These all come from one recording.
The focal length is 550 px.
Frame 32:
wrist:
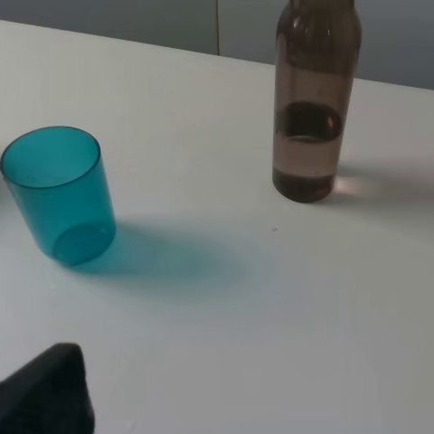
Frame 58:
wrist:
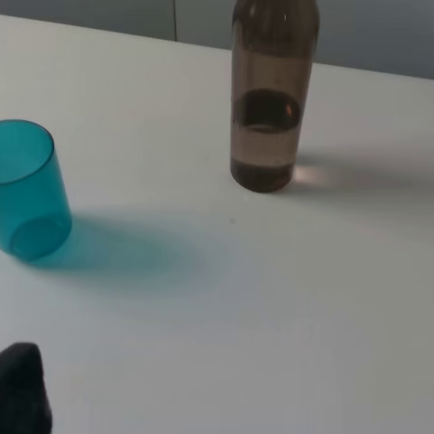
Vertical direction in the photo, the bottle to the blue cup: down.
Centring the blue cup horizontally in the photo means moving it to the right.
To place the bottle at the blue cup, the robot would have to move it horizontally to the left in the image.
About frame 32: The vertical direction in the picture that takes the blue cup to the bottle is up.
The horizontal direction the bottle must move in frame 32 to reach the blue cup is left.
